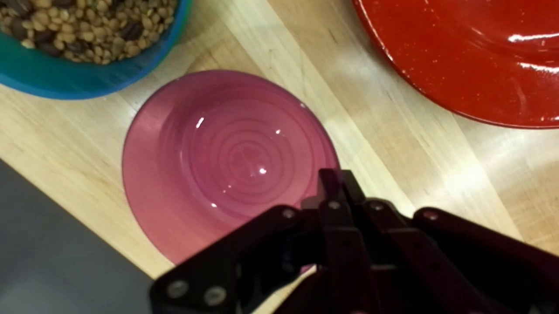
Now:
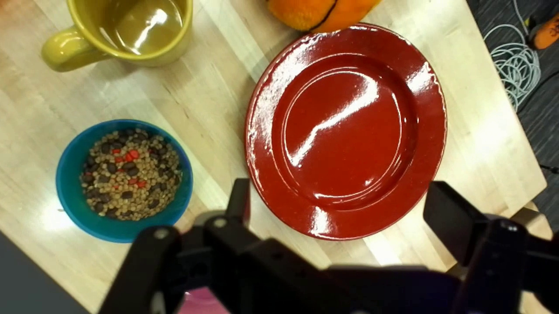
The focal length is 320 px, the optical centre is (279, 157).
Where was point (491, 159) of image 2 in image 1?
out of view
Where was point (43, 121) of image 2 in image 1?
out of view
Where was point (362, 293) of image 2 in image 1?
on the gripper
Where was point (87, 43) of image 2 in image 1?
out of view
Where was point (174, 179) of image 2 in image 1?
out of view
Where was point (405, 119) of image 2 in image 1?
out of view
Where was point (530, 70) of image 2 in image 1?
out of view
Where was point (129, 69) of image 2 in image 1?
out of view
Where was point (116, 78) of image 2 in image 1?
out of view
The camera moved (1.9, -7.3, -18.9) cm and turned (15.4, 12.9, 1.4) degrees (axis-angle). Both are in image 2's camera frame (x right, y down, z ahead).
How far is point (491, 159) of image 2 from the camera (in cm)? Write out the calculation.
In image 1: out of view, so can't triangulate
Estimated depth ≈ 46.4 cm
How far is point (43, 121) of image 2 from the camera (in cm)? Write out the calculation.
In image 1: out of view, so can't triangulate
Estimated depth ≈ 32.4 cm
